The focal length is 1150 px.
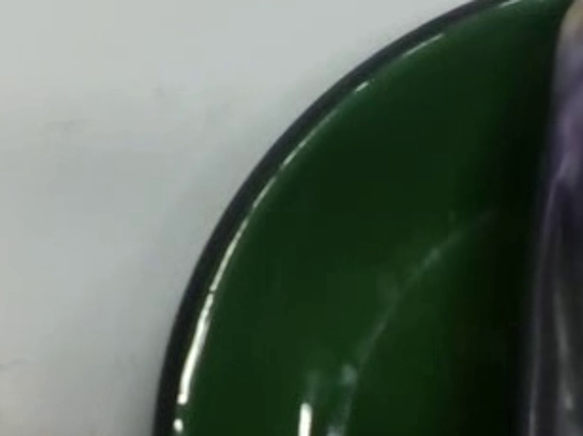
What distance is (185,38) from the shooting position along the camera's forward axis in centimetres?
29.8

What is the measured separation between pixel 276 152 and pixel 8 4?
10.6cm

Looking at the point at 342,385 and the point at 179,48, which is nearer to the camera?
the point at 342,385

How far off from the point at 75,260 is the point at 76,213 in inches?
0.50

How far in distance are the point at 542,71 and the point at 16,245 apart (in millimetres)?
129

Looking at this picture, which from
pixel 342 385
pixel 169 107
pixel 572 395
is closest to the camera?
pixel 572 395

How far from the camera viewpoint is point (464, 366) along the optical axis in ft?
0.819

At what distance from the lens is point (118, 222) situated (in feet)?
0.909

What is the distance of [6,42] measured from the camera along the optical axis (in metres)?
0.304

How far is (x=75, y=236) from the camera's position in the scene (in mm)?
277

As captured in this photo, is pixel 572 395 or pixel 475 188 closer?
pixel 572 395

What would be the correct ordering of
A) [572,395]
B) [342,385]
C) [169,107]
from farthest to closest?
[169,107]
[342,385]
[572,395]

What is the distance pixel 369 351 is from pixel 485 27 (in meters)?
0.075

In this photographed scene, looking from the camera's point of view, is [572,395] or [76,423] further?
[76,423]

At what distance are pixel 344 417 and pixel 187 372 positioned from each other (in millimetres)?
42

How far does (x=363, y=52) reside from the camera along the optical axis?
0.953 ft

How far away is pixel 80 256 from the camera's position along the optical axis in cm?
27.4

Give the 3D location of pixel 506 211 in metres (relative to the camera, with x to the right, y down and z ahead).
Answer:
(0.049, -0.001, 0.262)

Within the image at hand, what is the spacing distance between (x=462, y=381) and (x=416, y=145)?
2.09 inches

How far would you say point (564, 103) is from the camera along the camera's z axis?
0.234m

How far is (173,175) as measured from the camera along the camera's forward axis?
11.07 inches

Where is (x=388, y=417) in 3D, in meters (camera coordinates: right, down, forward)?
(0.021, 0.043, 0.246)

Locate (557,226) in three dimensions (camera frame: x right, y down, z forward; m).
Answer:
(0.052, 0.002, 0.226)
